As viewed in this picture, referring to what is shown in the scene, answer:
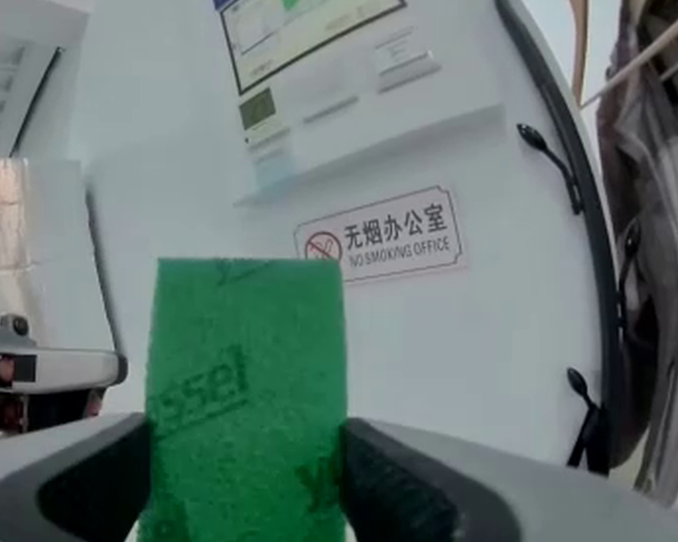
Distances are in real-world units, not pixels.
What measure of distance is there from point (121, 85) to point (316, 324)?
3.302 ft

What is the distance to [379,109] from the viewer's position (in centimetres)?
38.3

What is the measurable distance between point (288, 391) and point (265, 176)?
1.405 feet

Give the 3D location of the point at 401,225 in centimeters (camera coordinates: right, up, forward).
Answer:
(9.1, 6.5, 44.4)

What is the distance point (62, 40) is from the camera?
27.89 inches

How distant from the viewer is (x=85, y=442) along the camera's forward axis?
0.05 m

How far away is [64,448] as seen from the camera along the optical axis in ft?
0.14

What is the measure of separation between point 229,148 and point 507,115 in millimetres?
429

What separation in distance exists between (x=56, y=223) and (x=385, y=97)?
36.18 inches

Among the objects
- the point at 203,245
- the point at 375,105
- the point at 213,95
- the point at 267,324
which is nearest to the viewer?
the point at 267,324

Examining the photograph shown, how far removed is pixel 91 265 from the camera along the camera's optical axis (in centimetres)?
70.1

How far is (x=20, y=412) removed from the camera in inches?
4.96

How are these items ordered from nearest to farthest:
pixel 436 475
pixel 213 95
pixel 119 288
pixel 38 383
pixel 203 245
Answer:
1. pixel 436 475
2. pixel 38 383
3. pixel 213 95
4. pixel 203 245
5. pixel 119 288

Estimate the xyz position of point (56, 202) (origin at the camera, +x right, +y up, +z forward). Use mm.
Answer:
(-828, 213, 612)

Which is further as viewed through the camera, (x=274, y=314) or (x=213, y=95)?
(x=213, y=95)

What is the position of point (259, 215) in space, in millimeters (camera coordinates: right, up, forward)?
(-144, 103, 531)

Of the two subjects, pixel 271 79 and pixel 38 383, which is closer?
pixel 38 383

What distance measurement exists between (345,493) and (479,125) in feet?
1.37

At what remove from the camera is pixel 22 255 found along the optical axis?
50.5cm

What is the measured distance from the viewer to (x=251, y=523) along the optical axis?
77mm

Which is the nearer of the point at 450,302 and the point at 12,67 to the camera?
the point at 450,302

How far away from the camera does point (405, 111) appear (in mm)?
372

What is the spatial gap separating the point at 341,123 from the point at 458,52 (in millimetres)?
181
